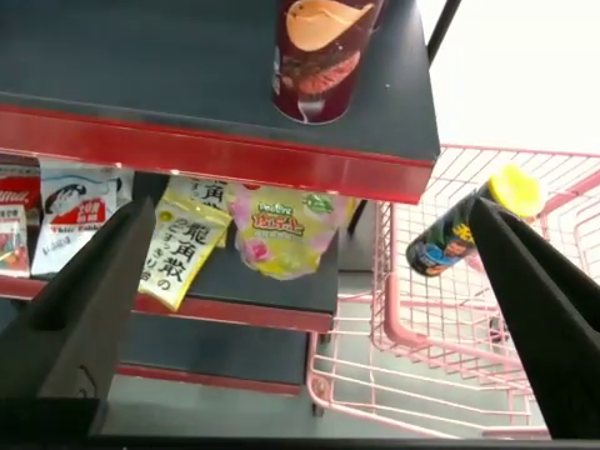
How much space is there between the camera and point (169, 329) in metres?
1.013

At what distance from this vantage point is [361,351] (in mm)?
1140

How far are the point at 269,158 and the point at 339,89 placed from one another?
74mm

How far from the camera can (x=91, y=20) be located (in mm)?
364

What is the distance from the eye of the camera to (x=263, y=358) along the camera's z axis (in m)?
1.014

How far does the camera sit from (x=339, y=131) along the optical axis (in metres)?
0.321

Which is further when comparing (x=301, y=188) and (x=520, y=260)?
(x=301, y=188)

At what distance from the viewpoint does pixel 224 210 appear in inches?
28.67

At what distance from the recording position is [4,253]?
64.3 centimetres

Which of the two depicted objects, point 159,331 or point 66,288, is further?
point 159,331

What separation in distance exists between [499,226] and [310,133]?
0.228 metres

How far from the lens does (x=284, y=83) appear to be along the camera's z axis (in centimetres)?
30.2

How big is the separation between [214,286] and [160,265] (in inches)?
3.72

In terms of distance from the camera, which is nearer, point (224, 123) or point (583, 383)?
point (583, 383)

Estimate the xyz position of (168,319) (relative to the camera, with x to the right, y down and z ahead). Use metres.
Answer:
(-0.335, 0.240, 1.023)

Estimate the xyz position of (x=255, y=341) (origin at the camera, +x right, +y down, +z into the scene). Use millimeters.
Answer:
(-113, 295, 1029)

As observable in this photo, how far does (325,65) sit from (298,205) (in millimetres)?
319
